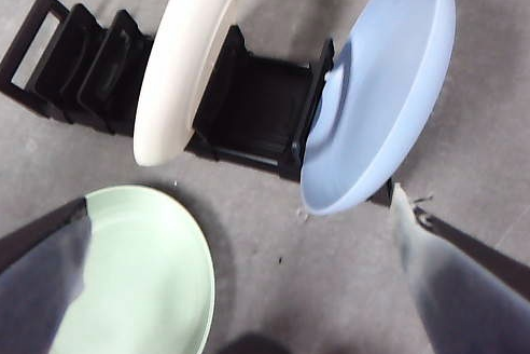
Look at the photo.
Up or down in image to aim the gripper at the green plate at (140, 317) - Down
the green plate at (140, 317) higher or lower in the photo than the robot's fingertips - Lower
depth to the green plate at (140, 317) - 43.0cm
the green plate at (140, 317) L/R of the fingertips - Left
